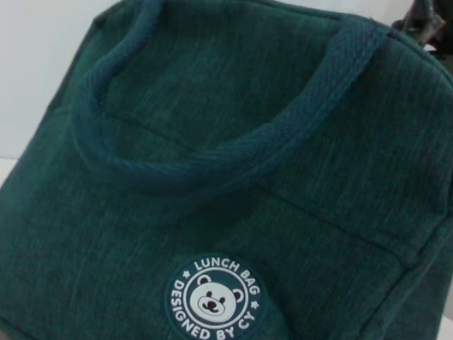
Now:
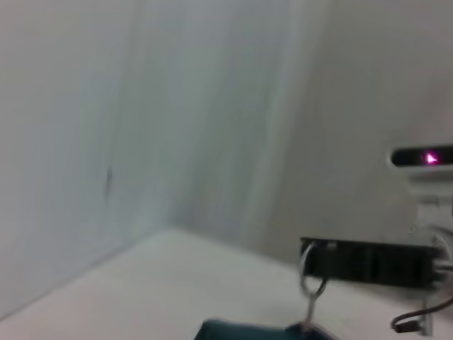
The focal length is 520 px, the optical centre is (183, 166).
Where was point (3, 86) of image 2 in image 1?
out of view
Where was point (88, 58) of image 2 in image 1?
out of view
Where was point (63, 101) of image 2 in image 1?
out of view
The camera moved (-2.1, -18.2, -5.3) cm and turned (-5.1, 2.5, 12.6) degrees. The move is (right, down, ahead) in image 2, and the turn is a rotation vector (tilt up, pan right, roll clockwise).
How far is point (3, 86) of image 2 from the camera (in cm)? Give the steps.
Match in image 1: out of view, so can't triangulate
Depth ≈ 45.5 cm
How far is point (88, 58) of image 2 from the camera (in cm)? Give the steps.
Match in image 1: out of view, so can't triangulate
Depth ≈ 54.8 cm
